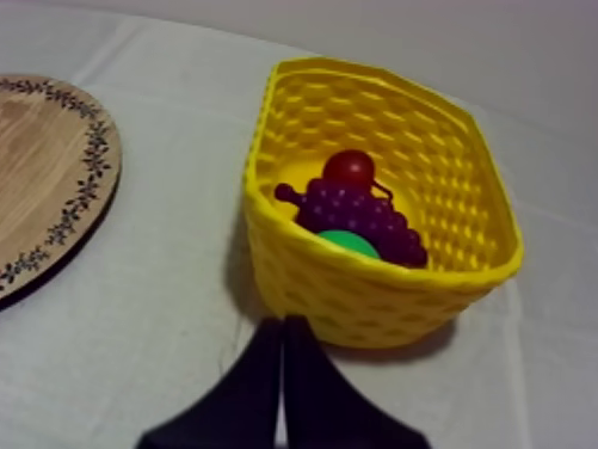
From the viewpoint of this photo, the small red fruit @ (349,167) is 384 mm away.
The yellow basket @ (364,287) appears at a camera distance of 238 mm.
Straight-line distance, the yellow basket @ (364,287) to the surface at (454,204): 165 mm.
